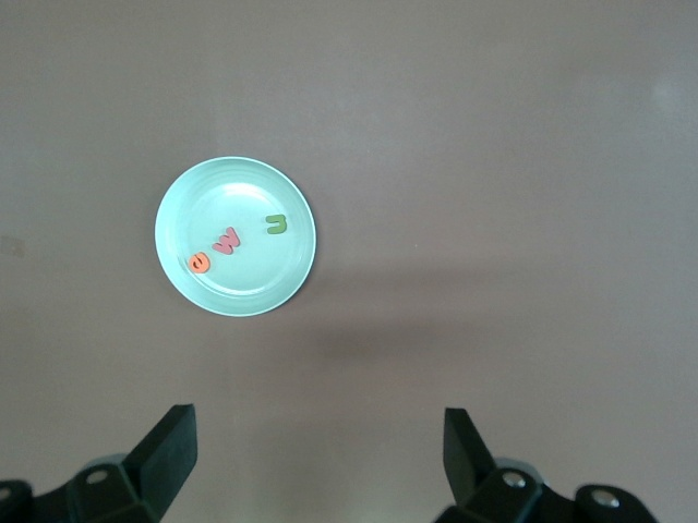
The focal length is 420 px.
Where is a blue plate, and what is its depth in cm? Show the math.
Pixel: (233, 222)
Opposite edges: (155, 236), (315, 236)
Size in pixels = 315 - 155 = 160 px
True size ≈ 19.8 cm
Distance = focal length · true size / size in pixels = 420 · 19.8 / 160 = 52.0 cm
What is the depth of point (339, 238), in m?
0.54
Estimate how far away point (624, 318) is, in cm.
55.5
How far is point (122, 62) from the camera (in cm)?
51.0
